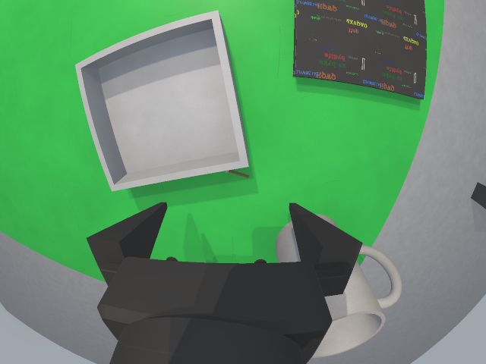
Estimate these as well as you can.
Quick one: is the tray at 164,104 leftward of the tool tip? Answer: Yes.
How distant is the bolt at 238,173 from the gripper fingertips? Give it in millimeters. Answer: 44 millimeters.
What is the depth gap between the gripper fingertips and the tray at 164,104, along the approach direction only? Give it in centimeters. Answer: 4.3 centimeters.
